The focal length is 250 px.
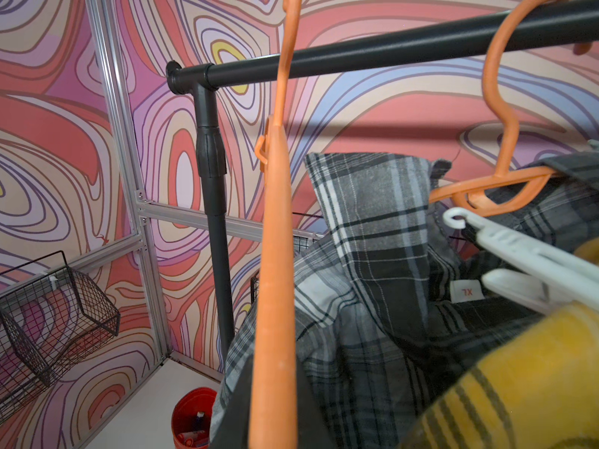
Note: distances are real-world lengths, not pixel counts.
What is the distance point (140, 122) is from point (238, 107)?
26.2 cm

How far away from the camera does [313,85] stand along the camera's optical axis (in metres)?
0.440

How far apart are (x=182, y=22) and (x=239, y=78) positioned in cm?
37.1

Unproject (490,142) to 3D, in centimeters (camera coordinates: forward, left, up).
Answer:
(38.8, -27.0, 11.0)

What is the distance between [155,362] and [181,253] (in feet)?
1.253

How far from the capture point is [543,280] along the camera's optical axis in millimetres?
113

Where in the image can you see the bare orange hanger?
(271, 271)

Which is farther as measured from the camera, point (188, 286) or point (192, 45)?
point (188, 286)

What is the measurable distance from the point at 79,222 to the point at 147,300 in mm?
293

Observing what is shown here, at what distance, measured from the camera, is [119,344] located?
2.113ft

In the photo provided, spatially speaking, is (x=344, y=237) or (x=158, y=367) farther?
(x=158, y=367)

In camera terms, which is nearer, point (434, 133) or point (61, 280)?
point (434, 133)

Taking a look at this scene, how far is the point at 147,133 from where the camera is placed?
1.857ft

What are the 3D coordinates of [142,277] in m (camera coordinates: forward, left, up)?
(0.682, 0.456, -0.142)

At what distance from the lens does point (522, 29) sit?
15.2cm

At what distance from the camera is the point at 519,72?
0.357 meters

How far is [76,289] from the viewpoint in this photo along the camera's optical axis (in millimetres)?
498

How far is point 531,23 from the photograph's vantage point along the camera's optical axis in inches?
5.89

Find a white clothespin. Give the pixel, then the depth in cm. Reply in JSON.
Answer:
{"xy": [535, 256], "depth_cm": 11.5}
